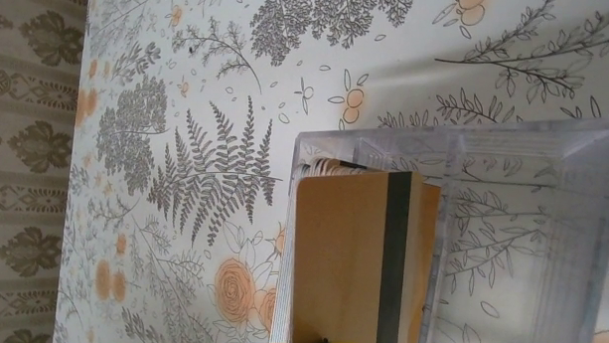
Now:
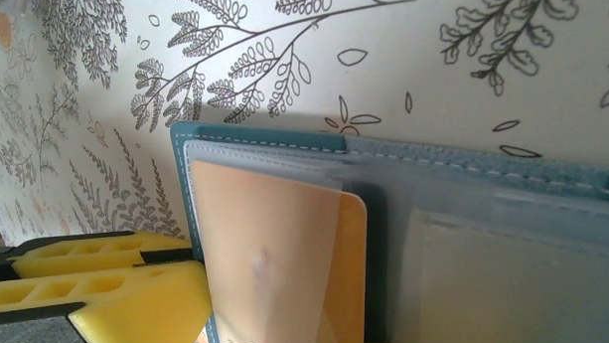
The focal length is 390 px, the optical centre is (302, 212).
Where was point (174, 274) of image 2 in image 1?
out of view
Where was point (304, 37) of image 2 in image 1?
out of view
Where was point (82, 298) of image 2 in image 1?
out of view
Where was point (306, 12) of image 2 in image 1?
out of view
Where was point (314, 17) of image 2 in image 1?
out of view
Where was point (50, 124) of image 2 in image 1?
out of view
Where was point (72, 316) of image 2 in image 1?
out of view
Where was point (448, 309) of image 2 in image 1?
out of view
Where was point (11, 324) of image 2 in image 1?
out of view
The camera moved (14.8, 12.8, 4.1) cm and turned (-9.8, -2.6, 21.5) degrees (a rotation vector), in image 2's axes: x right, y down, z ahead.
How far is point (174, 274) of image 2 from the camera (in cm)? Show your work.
Same point in image 1: out of view, so can't triangulate
Depth ≈ 11.2 cm
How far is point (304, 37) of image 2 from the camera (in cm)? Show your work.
Same point in image 1: out of view, so can't triangulate
Depth ≈ 7.9 cm
